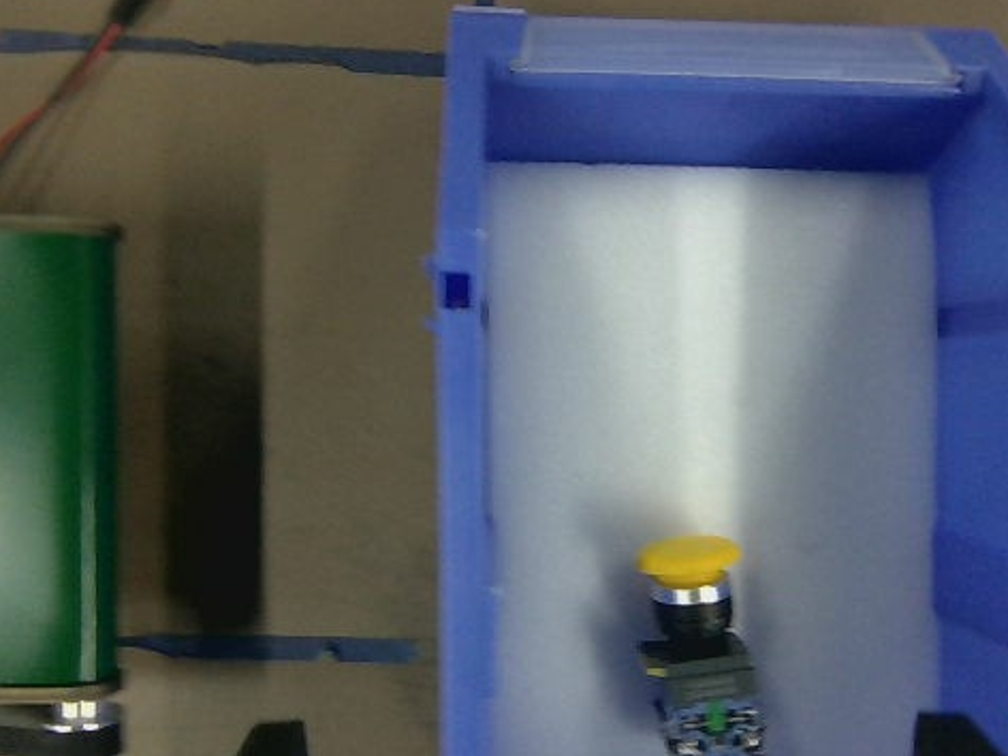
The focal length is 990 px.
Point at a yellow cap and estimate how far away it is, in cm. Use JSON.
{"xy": [686, 562], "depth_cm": 38.7}
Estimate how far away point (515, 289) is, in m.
0.404
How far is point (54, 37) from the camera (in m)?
0.418
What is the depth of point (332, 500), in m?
0.420
